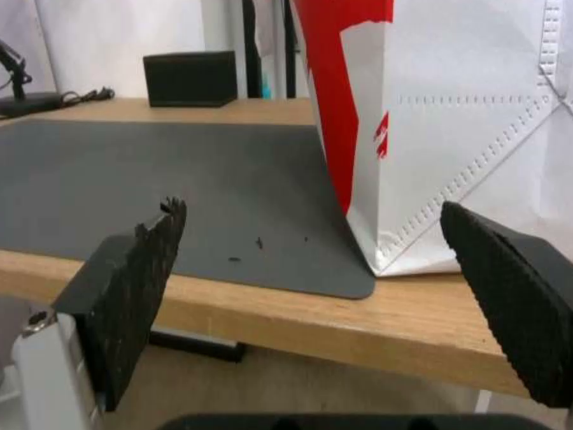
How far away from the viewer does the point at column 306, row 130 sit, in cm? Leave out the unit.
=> 54.7
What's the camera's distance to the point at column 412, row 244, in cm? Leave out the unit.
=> 20.7
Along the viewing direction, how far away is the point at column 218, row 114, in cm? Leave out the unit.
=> 69.3
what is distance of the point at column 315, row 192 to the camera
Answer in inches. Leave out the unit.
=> 13.4
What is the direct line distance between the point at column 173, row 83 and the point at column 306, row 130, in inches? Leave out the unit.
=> 16.4
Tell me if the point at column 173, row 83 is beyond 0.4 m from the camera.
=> yes
